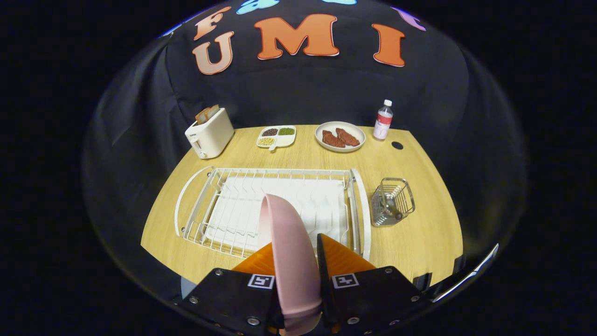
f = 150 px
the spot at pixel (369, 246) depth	19.1 cm
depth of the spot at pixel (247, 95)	61.0 cm
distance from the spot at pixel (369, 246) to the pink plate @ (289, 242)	16.2 cm
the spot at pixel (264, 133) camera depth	60.9 cm
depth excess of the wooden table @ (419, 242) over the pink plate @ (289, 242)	16.3 cm
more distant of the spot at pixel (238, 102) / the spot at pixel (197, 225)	The spot at pixel (238, 102)
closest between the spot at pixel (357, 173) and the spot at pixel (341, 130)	The spot at pixel (357, 173)
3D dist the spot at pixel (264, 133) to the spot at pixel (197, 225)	47.6 cm
